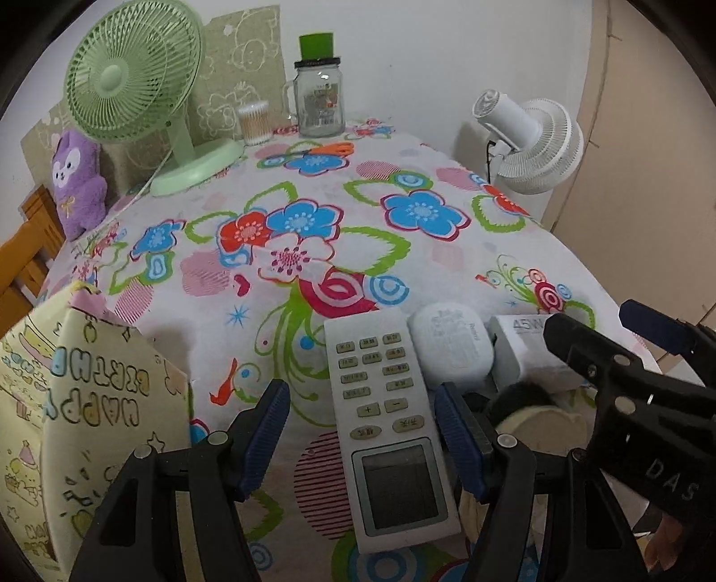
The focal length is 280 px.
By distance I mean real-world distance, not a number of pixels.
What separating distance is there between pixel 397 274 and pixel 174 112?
1.136 feet

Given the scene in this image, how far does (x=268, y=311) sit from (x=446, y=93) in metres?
0.689

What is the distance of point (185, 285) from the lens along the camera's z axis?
193mm

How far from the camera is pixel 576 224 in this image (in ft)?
2.790

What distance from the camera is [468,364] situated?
13.2cm

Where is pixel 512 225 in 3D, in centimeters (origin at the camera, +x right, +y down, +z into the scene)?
(14.9, -8.6, 23.2)

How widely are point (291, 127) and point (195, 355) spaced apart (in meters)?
0.476

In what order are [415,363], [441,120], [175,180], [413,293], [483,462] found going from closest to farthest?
[483,462], [415,363], [413,293], [175,180], [441,120]

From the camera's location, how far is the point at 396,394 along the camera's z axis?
12.1 cm

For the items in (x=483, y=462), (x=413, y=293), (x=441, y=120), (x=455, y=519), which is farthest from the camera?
(x=441, y=120)

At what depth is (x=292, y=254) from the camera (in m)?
0.207

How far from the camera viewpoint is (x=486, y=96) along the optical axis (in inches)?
17.03

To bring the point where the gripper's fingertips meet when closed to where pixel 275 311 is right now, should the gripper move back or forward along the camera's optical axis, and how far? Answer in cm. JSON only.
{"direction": "forward", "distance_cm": 4.6}

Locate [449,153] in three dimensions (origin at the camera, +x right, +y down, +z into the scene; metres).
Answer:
(0.252, -0.450, 0.655)

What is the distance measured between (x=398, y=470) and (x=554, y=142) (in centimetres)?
67.7

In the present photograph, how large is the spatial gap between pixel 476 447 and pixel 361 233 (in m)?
0.189

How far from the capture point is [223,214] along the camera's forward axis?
9.93 inches

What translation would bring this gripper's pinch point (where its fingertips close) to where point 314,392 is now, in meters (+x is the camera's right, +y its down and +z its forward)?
(-0.025, 0.009, 0.014)

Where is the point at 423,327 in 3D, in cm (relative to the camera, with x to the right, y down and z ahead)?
(3.3, 0.8, 14.4)

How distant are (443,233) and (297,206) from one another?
0.140m

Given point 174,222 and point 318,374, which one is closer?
point 318,374

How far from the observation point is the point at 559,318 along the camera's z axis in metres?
0.099

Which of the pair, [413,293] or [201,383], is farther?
[413,293]

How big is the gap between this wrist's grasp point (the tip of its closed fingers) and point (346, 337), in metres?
0.026

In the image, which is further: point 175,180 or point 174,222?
point 175,180

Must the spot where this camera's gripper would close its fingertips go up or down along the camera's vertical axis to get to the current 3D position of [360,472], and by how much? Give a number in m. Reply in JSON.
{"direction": "down", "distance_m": 0.032}

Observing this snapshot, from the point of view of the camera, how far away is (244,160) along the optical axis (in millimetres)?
343
